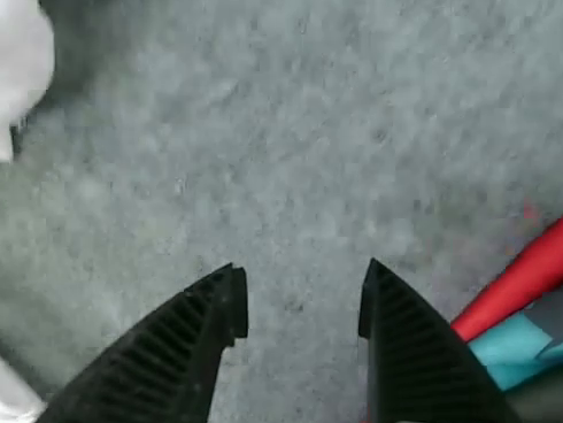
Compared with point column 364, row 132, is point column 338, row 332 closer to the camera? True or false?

False.

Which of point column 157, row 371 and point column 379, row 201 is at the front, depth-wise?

Point column 157, row 371.

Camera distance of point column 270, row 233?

18.8 centimeters.

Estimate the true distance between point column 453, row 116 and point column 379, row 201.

3.7 centimeters.

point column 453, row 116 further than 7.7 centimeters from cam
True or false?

True.

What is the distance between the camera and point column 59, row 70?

16.7 centimeters.

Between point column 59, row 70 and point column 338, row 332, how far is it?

13.6 centimeters.

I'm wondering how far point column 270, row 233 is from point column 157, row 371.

9.8 centimeters.

